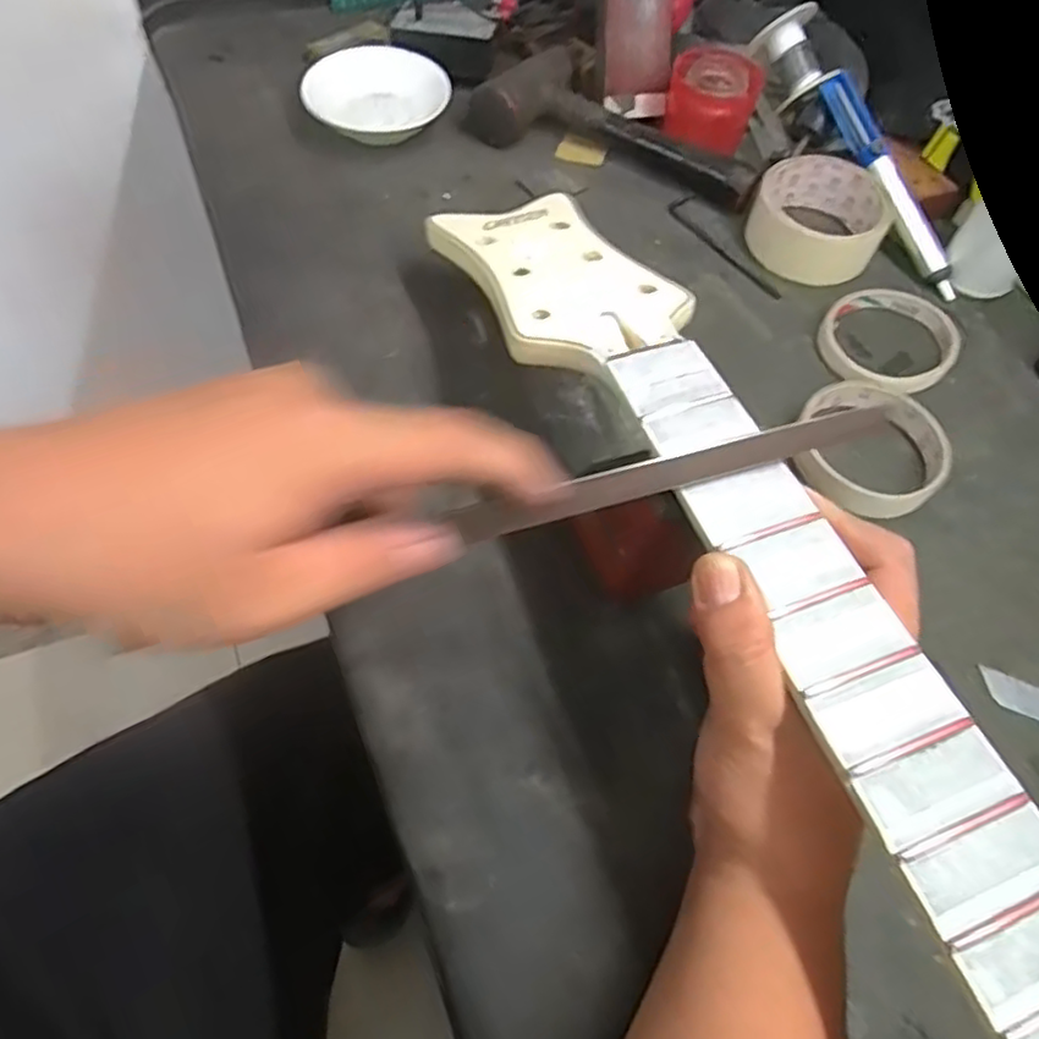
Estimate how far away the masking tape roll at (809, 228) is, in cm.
49.7
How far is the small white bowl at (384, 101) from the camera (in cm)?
53.3
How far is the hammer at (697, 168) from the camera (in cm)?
54.4
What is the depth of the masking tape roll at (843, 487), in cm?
41.3
